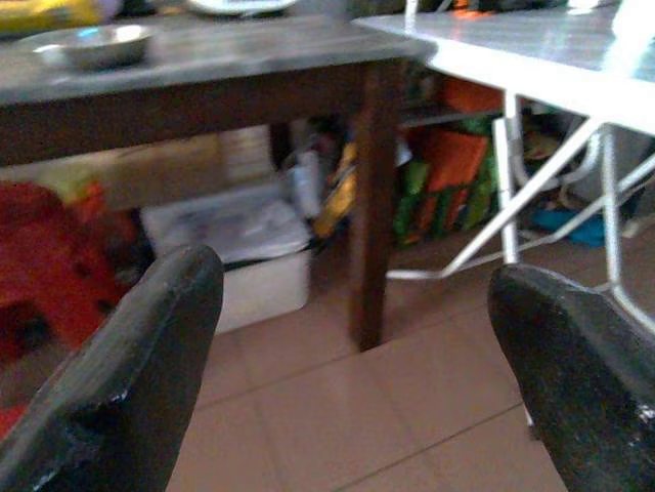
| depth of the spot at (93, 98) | 487 millimetres |
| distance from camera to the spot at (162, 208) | 1042 millimetres |
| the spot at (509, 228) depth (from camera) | 855 millimetres |
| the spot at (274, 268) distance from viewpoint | 989 millimetres |
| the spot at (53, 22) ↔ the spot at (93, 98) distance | 338 millimetres |
